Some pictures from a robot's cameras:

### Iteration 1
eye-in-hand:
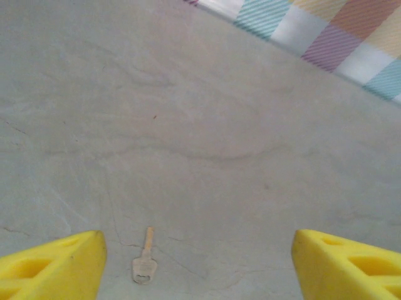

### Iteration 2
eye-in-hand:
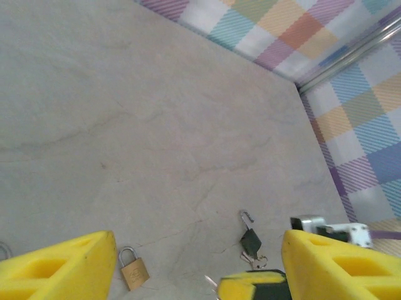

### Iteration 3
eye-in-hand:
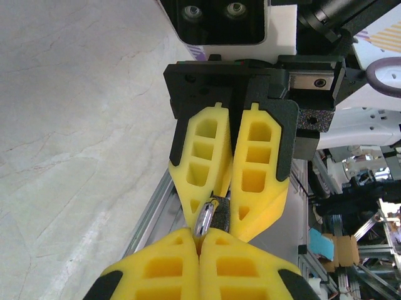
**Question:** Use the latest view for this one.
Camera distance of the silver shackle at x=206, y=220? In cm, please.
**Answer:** Depth: 9.1 cm.

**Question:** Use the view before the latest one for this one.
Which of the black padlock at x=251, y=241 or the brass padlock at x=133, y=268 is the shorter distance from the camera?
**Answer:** Going with the brass padlock.

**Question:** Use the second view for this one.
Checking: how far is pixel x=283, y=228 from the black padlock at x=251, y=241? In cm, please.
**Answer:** approx 11.1 cm

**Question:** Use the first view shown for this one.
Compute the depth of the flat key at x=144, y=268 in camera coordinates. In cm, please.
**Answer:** 23.7 cm, roughly.

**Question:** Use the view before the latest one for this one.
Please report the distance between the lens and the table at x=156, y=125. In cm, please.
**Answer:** 37.5 cm, roughly.

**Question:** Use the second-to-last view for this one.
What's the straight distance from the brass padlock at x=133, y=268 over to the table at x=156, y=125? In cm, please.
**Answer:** It comes to 20.2 cm.

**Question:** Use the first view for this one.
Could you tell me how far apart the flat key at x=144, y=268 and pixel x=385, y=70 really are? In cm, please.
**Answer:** approx 64.7 cm

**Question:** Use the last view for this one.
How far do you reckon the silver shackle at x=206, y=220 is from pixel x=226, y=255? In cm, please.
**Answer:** Straight line: 2.1 cm.

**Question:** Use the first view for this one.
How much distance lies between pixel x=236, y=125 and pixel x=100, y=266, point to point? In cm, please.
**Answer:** About 31.2 cm apart.

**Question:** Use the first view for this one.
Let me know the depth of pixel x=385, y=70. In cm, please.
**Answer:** 55.2 cm.

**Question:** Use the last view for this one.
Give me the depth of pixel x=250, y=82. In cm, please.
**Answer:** Approximately 12.6 cm.

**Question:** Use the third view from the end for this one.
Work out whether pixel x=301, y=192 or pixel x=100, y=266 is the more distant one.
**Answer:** Pixel x=301, y=192 is farther.

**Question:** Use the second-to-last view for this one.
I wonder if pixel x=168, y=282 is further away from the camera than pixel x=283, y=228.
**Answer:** no

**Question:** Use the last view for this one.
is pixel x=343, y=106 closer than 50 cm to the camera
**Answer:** yes

